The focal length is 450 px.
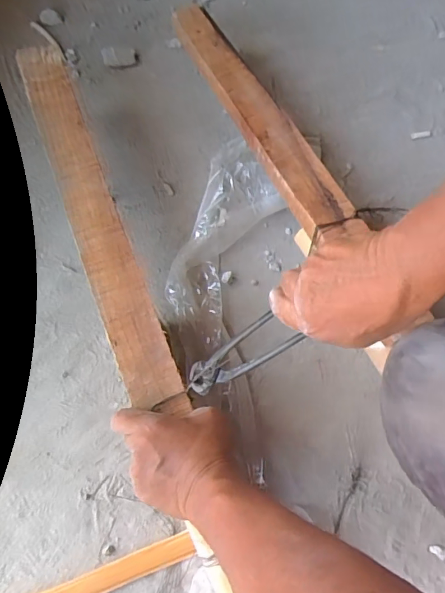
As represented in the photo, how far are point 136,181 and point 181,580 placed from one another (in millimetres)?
507

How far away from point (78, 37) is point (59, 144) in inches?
11.50

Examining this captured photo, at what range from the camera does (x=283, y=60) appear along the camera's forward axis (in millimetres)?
708

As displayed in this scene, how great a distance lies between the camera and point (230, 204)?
62.7 centimetres

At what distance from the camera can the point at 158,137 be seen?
0.670 m

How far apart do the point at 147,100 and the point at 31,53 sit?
0.175 m

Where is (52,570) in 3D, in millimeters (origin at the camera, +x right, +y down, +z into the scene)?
(-183, 294, 483)

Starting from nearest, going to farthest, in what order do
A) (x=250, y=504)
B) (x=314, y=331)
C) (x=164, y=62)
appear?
(x=250, y=504) → (x=314, y=331) → (x=164, y=62)

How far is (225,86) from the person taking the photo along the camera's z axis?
23.44 inches

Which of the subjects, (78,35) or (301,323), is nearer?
(301,323)

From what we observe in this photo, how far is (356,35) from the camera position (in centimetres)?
71.9

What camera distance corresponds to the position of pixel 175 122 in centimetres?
67.6

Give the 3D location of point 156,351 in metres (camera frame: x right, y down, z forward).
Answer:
(-0.069, 0.057, 0.469)

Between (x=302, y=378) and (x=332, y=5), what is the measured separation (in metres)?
0.611

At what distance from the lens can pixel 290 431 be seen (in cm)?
54.5

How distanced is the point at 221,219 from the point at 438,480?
38.6 cm

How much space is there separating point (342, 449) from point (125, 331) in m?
0.290

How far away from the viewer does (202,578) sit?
472 mm

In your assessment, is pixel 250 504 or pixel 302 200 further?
pixel 302 200

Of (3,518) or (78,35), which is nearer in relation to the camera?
(3,518)

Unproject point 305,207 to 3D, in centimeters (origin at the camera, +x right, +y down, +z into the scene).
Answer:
(9.8, -10.5, 53.3)

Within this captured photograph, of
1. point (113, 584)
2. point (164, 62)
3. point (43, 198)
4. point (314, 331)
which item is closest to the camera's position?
point (314, 331)

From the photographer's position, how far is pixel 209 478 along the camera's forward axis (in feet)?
1.193
